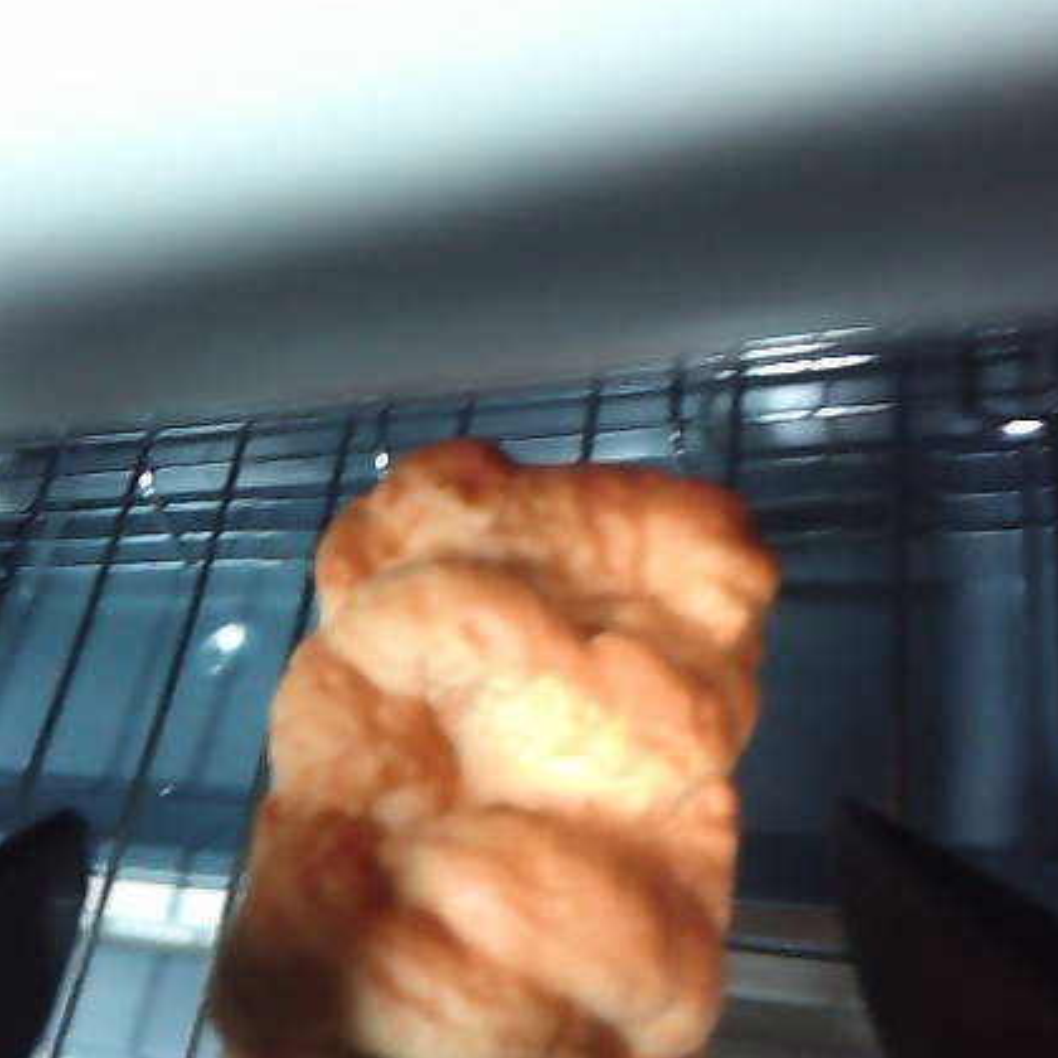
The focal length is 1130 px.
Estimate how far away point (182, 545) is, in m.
0.276
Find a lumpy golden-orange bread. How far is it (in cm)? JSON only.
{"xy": [469, 971], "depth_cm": 10.2}
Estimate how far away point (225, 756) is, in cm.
24.8
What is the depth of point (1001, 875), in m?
0.190
